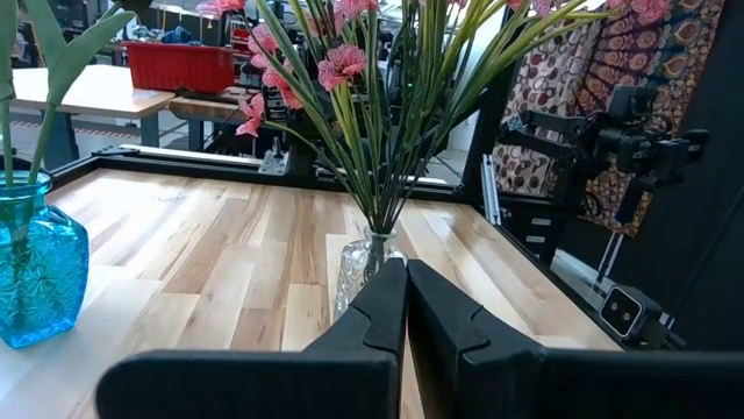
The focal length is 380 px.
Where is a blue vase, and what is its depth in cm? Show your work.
Pixel: (42, 236)
Edges: (44, 175), (44, 339)
Apparent size = 339 - 175 = 164 px
Real size: about 13.2 cm
Distance from the camera = focal length * real size / apparent size = 380 * 13.2 / 164 = 30.6 cm
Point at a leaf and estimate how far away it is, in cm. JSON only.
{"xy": [88, 42], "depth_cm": 29.4}
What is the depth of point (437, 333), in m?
0.07
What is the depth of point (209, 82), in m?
1.89
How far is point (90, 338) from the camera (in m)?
0.31
